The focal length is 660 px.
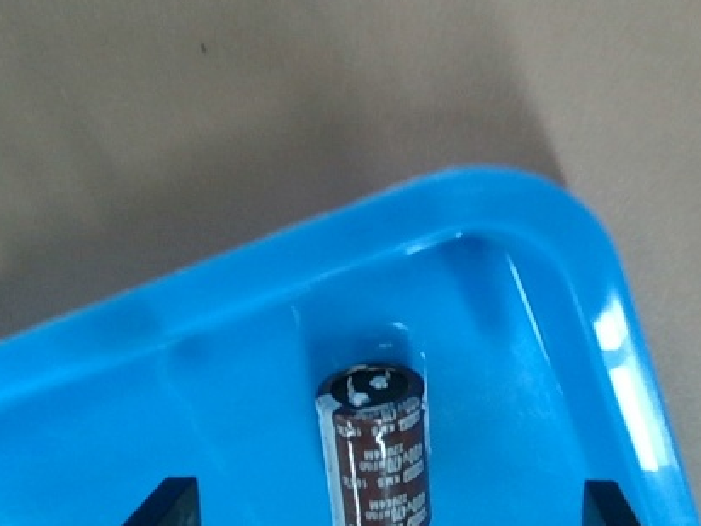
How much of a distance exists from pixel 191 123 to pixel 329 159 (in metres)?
0.037

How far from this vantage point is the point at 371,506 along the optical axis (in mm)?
179

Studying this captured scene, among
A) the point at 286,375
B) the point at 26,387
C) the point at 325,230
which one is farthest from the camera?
the point at 286,375

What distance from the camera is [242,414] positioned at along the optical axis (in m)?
0.207

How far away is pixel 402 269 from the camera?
0.185 metres

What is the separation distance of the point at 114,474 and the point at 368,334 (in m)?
0.095

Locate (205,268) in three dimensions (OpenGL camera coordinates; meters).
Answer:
(-0.033, -0.001, -0.158)

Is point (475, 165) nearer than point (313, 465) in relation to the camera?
Yes

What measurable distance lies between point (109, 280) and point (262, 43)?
0.266 feet

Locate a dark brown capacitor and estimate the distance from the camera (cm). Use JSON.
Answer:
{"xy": [380, 458], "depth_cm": 17.4}

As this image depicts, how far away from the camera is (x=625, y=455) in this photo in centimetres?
16.8

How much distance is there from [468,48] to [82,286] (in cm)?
12.8

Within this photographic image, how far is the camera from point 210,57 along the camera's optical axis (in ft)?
0.575

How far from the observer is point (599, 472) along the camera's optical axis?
0.196 m

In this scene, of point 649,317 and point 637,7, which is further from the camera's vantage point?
point 649,317

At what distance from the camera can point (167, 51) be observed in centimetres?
17.6

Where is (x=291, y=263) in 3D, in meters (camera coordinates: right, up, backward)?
(-0.013, 0.000, -0.156)

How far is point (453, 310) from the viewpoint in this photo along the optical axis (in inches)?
7.40
